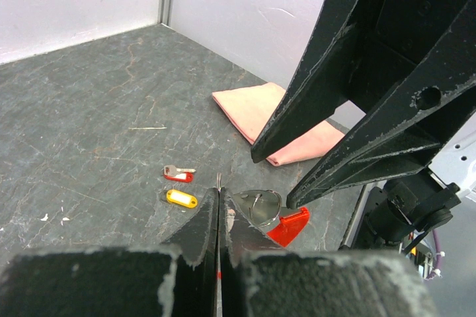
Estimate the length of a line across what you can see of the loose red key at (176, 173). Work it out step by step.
Physical size ≈ 4.9 cm
Edge pixels: (163, 171), (193, 176)
Size in the image = √((193 - 163)² + (176 - 171)²) = 30 px
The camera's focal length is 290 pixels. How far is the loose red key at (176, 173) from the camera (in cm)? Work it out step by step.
Depth = focal length × physical size / size in the image = 290 × 4.9 / 30 = 47.4 cm
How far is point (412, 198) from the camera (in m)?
0.398
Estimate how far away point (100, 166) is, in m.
0.448
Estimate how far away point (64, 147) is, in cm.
45.6
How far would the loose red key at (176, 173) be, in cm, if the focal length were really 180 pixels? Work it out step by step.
Depth = focal length × physical size / size in the image = 180 × 4.9 / 30 = 29.4 cm
